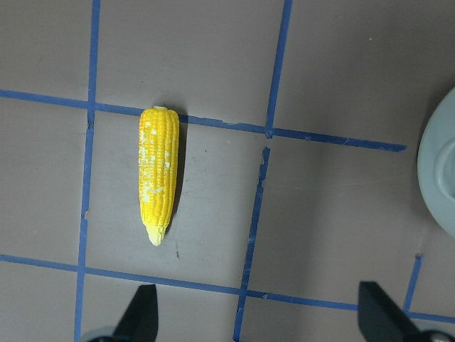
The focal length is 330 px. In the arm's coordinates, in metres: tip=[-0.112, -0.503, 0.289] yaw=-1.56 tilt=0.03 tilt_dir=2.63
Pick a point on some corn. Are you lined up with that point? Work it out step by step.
Corn: pixel (158, 175)
Spot straight below the gripper: (243, 183)
Gap right in the picture ~ -0.106 m
Gap up in the picture ~ 0.020 m
Picture right, in the arm's axes = (cos(yaw), sin(yaw)) = (cos(-1.56), sin(-1.56)) = (0.011, -1.000)
Picture up, in the arm's axes = (-sin(yaw), cos(yaw)) = (1.000, 0.011)
Move = gap right * picture right + gap up * picture up = -0.106 * (0.011, -1.000) + 0.020 * (1.000, 0.011) = (0.019, 0.106) m
Goal = tip + move = (-0.112, -0.503) + (0.019, 0.106) = (-0.093, -0.397) m
Length of the move = sqrt(0.019**2 + 0.106**2) = 0.108 m
Lined up (within 0.02 m)? 0.108 >= 0.02, so no
